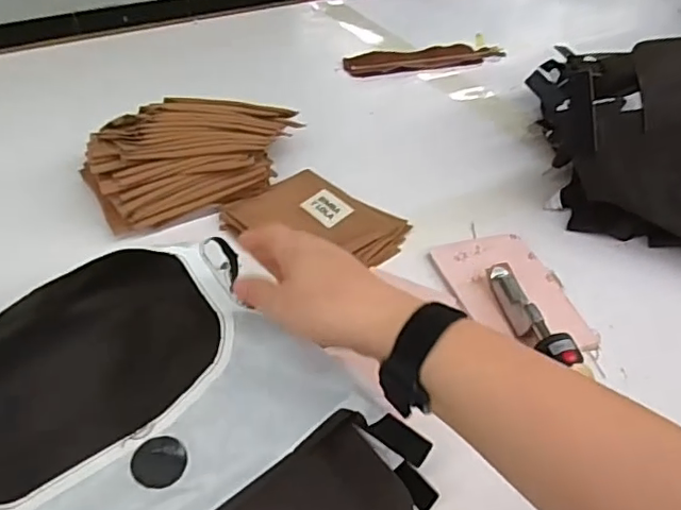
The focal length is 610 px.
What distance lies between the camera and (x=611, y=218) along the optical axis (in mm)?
714

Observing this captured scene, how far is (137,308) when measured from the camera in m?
0.512

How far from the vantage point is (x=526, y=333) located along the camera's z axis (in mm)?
587

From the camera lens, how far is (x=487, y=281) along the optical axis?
64.5cm

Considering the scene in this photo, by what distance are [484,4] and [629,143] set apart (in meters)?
0.851

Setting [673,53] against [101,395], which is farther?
[673,53]

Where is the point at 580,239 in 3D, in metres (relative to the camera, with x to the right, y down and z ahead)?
(0.289, -0.019, 0.731)

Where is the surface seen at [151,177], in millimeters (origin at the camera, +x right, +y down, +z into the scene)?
(-214, -87, 686)

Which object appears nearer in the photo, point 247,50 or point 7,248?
point 7,248

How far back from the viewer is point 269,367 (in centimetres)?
44.7

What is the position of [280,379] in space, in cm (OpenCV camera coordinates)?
(-4.4, 9.2, 44.5)

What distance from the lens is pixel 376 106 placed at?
1.015m

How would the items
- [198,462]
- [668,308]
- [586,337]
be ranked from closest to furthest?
[198,462] → [586,337] → [668,308]

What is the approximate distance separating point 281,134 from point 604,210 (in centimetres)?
40.6

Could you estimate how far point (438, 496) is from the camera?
0.458 metres

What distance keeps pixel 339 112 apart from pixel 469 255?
0.417 metres

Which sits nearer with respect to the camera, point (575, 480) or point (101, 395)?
point (575, 480)

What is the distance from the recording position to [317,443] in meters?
0.438

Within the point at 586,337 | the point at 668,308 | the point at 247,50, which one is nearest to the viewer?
the point at 586,337

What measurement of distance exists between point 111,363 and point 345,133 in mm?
557

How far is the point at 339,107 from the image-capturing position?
1.008 metres

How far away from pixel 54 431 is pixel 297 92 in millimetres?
685

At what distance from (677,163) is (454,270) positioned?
0.893 feet
